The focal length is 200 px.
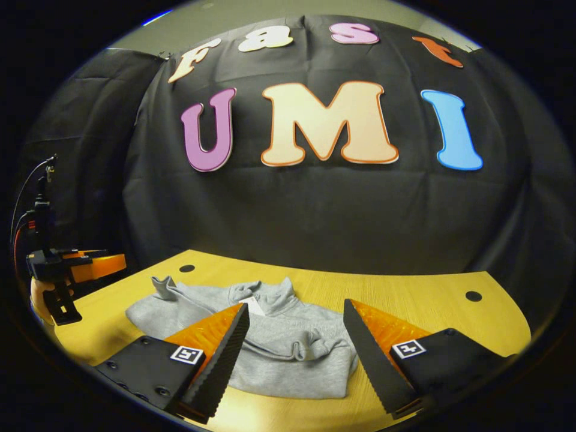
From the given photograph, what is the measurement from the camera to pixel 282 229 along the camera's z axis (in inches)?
22.18

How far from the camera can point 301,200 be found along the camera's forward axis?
520mm

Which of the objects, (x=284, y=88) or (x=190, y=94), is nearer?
(x=284, y=88)

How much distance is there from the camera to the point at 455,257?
40.0 cm

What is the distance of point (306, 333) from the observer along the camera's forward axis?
10.74 inches

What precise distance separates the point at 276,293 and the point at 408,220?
1.300 feet

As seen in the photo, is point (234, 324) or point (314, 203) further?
point (314, 203)

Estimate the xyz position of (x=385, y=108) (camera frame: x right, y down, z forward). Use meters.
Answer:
(0.253, -0.327, 0.384)

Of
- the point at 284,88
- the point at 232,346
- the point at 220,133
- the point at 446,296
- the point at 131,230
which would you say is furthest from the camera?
the point at 131,230

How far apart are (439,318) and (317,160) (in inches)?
20.78

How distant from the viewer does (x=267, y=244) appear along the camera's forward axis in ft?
1.951

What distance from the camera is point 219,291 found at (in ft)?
1.449

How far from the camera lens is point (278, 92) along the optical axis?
18.03 inches

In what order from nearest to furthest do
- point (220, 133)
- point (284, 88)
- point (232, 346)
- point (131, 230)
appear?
point (232, 346)
point (284, 88)
point (220, 133)
point (131, 230)

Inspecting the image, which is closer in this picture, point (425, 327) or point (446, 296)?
point (425, 327)

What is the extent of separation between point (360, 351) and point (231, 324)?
84 millimetres

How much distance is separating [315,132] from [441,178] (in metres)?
0.364

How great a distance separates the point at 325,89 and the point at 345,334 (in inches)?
25.65

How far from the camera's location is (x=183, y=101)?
56.7 cm

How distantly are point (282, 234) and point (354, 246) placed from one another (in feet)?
0.692

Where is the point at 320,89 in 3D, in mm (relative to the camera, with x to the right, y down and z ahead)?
(85, -403, 423)

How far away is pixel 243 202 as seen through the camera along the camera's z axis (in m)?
0.584

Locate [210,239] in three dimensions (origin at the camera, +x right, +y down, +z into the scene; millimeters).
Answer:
(-290, 96, 674)
